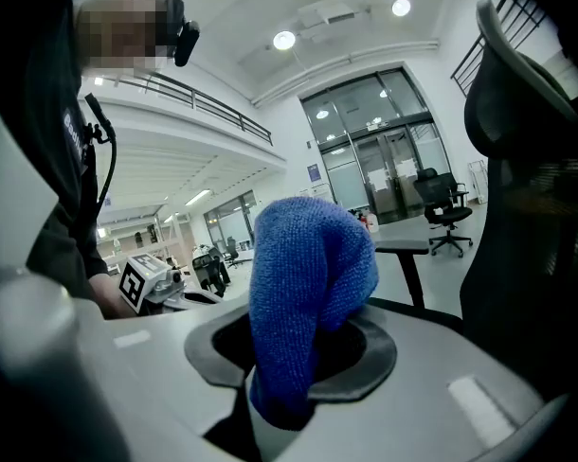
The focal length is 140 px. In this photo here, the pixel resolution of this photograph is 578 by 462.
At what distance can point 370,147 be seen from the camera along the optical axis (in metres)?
3.176

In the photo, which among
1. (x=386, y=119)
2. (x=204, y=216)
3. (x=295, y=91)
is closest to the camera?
(x=386, y=119)

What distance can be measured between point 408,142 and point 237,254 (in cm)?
654.0

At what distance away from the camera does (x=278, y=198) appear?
4305 millimetres

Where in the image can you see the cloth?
(306, 300)

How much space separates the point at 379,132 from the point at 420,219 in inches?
99.40

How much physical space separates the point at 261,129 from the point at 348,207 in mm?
3334

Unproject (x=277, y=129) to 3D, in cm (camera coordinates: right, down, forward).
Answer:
(-37.6, -308.3, 376.4)

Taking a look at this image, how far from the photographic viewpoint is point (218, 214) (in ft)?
19.120

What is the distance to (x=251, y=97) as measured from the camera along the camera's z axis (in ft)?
10.668

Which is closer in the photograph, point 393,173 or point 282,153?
point 393,173

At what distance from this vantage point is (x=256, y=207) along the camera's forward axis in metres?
4.225

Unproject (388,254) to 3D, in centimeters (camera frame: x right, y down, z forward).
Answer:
(159.1, 38.8, 202.1)

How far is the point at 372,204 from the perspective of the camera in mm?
3525

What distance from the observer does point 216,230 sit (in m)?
6.028

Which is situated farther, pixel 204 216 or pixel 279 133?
pixel 204 216

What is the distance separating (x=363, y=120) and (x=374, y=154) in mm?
1039

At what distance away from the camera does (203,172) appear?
9.135 feet
